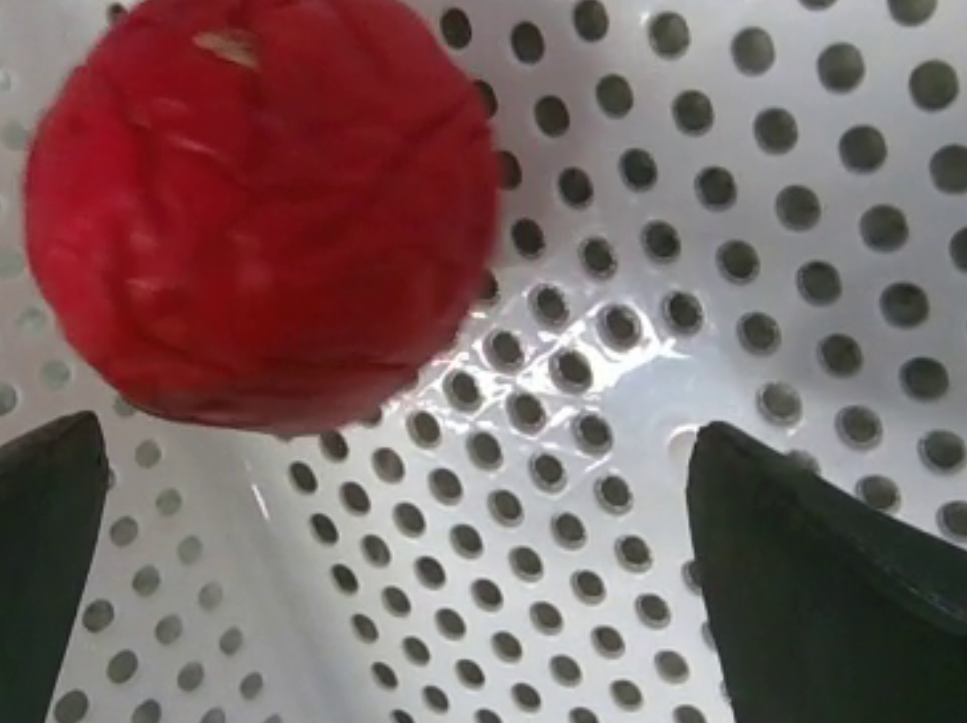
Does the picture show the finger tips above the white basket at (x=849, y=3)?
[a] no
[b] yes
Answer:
[a] no
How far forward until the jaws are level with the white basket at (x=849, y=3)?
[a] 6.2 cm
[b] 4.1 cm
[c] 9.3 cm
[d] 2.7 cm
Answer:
[b] 4.1 cm
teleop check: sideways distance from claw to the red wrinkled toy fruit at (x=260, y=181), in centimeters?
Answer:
1.4 cm to the left
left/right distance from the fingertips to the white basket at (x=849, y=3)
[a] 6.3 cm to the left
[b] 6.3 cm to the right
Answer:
[b] 6.3 cm to the right
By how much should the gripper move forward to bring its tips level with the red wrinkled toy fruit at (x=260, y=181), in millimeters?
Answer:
8 mm
